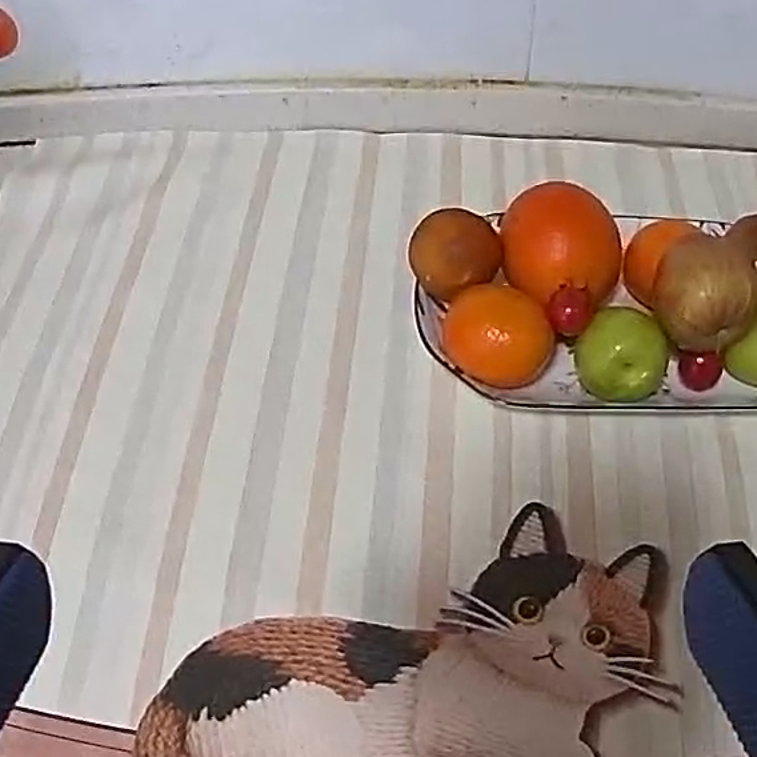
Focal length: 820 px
<question>Reading the photo right to left like a line of Arabic text, do you come to the smaller orange at [493, 332] before or after the photo's centre?</question>
<answer>before</answer>
<question>If the apple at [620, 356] swapped spots with whatever lies at the centre of the frame, would the apple head right or left?</question>
<answer>left</answer>
<question>If a text caption were centered exactly between the apple and the smaller orange at [493, 332], on which side of the caption would the smaller orange at [493, 332] be: left or right?</question>
<answer>left</answer>
